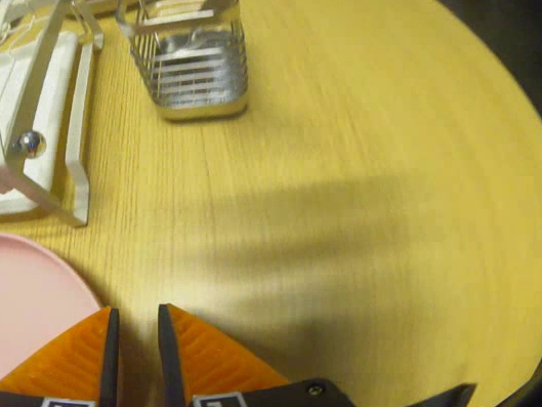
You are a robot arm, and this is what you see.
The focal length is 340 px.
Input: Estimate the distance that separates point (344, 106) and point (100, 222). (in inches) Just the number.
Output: 7.9
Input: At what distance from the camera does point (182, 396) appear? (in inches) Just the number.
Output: 3.1
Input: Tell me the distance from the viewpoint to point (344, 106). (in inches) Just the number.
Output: 9.6
